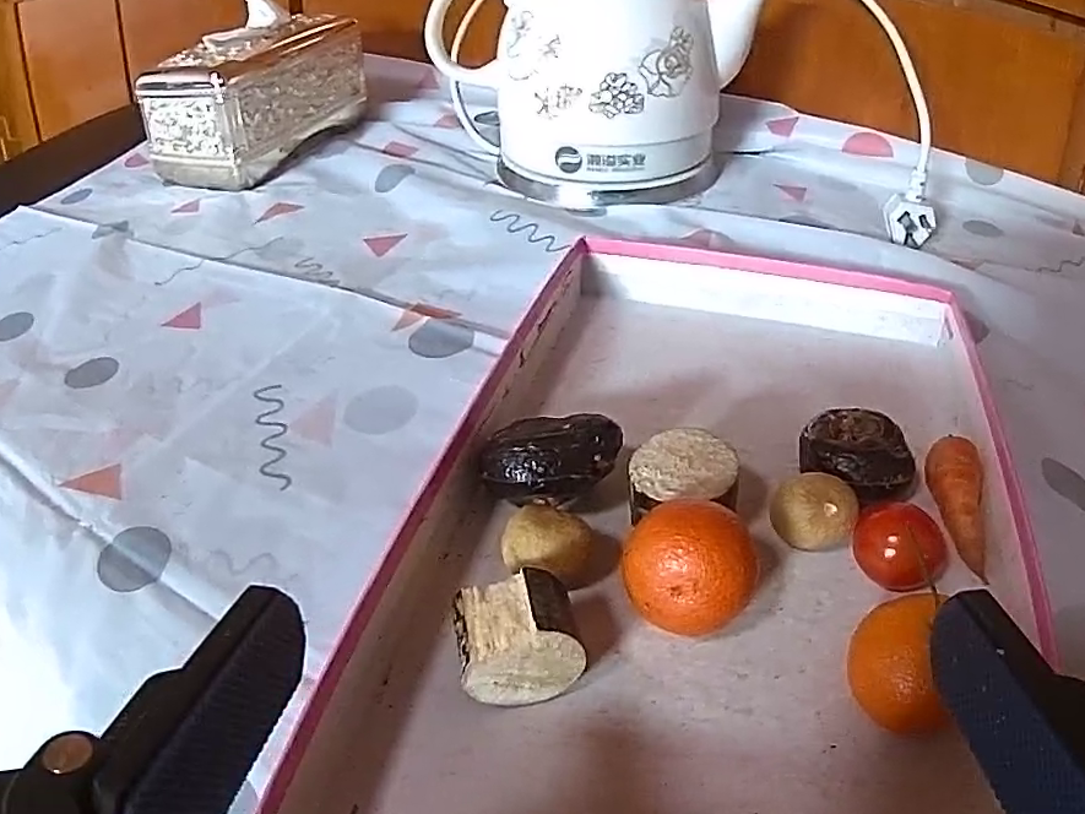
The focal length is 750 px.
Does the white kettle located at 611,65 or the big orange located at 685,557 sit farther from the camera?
The white kettle.

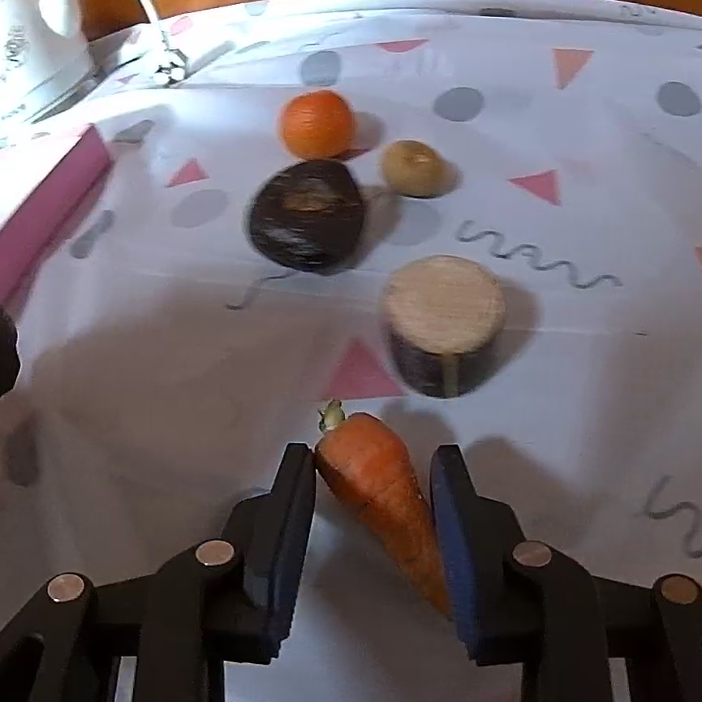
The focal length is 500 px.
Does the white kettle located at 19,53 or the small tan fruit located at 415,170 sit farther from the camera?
The white kettle.

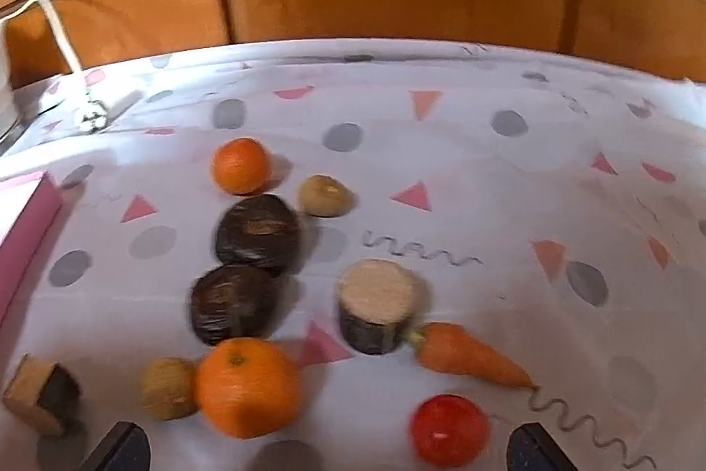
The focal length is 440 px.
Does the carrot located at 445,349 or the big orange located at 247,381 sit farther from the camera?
The carrot.

